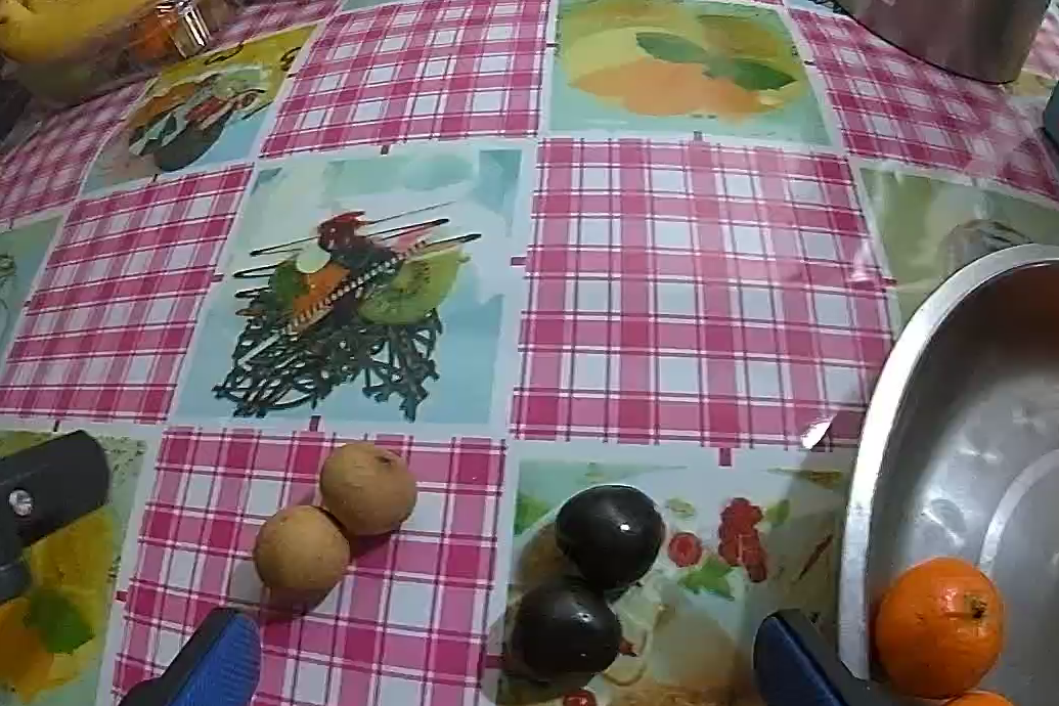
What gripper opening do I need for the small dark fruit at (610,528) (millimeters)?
24 millimeters.
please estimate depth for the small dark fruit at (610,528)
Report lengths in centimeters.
14.6 centimeters.
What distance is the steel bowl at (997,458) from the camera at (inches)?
6.0 inches.
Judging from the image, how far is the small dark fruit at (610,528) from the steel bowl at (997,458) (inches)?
5.1 inches.
